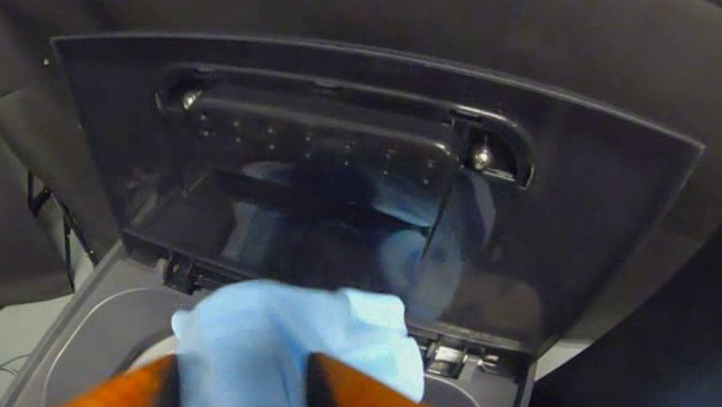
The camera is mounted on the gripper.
[INFO] point (30, 93) camera range: 63 centimeters.
[INFO] point (95, 3) camera depth: 49 centimeters.
[INFO] 3D dist point (95, 3) to point (453, 130): 58 centimeters.
[INFO] real distance point (30, 93) to point (330, 68): 76 centimeters.
